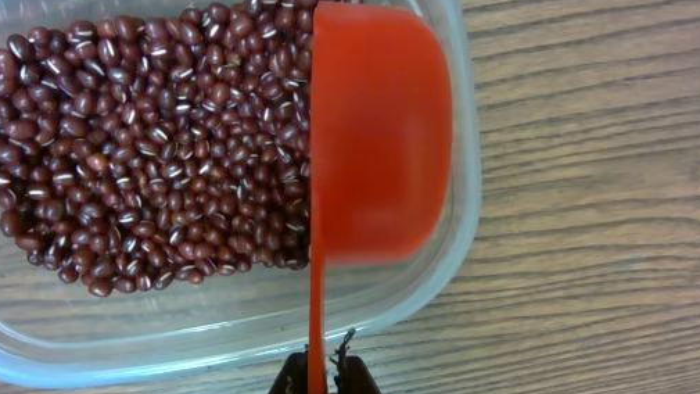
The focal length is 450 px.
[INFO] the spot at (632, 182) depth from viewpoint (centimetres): 20.7
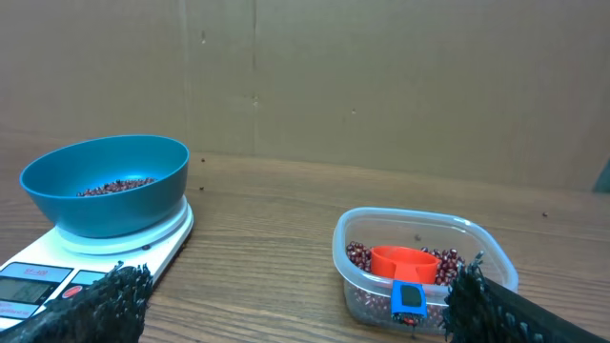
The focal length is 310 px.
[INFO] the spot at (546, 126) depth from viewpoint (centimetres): 53.9
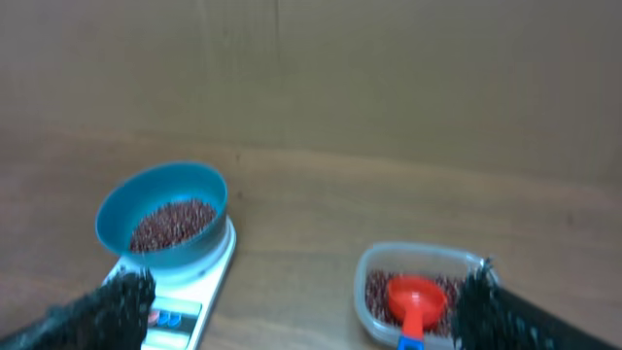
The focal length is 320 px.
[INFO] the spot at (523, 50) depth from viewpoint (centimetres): 47.0
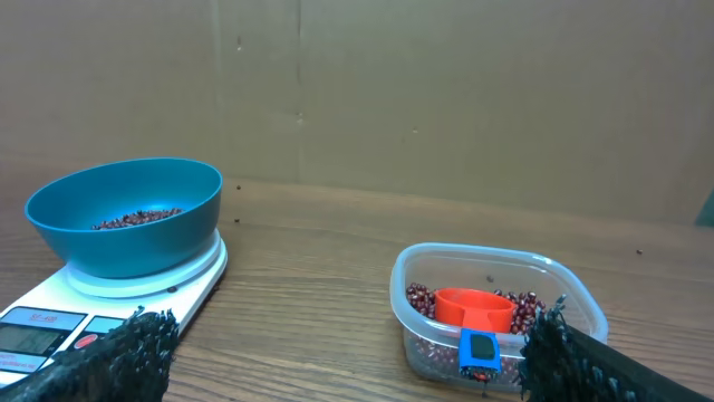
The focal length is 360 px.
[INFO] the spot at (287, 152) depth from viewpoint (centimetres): 62.3
